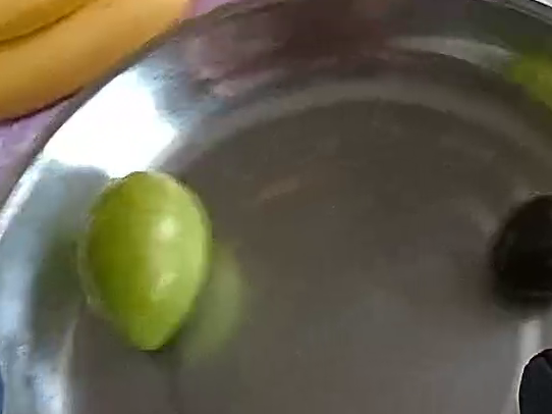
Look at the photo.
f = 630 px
> Should I advise someone starting from the dark round fruit at (536, 255) to search to the left in the image for the green fruit at (145, 246)?
yes
> Listing them left to right as the camera sees them, which should I name first, the green fruit at (145, 246) or the dark round fruit at (536, 255)?
the green fruit
